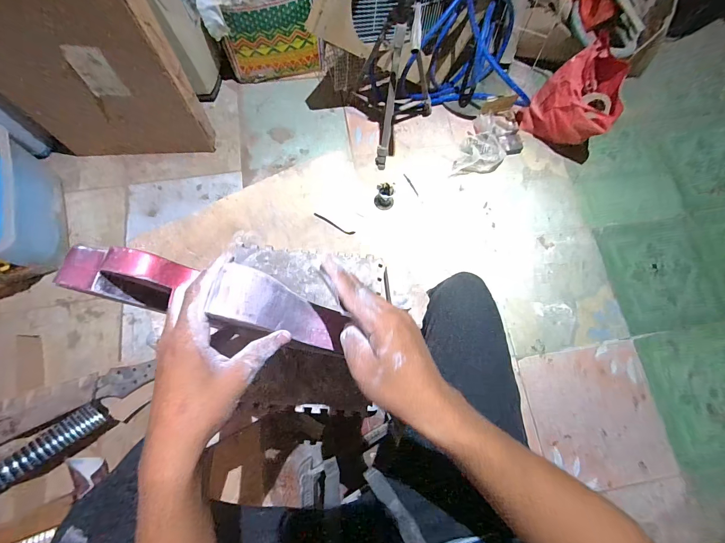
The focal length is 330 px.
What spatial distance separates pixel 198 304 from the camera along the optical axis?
0.27m

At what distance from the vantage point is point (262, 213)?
714 mm

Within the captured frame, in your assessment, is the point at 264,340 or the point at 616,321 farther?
the point at 616,321

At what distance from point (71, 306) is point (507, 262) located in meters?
1.41

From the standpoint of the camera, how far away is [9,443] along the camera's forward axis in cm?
85.3

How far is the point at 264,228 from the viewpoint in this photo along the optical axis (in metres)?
0.70

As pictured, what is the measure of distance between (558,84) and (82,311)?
5.495 feet

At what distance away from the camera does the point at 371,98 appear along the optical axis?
1.21 m

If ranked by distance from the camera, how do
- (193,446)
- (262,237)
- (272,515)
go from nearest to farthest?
(193,446) < (272,515) < (262,237)

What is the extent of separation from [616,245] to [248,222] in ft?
3.94

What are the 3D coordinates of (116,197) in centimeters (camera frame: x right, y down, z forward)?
(-84.0, -25.5, 114.3)

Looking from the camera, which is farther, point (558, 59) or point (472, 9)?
point (558, 59)

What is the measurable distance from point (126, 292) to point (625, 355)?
131.4 centimetres

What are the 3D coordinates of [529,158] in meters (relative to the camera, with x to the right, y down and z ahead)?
(0.616, -0.418, 1.234)

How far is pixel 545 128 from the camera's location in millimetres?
1193

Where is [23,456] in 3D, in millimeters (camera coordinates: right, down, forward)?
(-864, 472, 852)

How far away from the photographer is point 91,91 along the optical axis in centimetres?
96.5

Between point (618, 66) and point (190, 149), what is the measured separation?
1433mm

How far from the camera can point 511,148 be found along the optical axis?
3.988 feet

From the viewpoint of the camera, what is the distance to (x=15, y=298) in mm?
1046

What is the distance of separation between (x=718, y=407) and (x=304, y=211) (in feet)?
4.43

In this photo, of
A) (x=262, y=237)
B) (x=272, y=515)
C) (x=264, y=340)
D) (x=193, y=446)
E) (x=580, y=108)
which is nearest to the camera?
(x=193, y=446)

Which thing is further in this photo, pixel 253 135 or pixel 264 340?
pixel 253 135
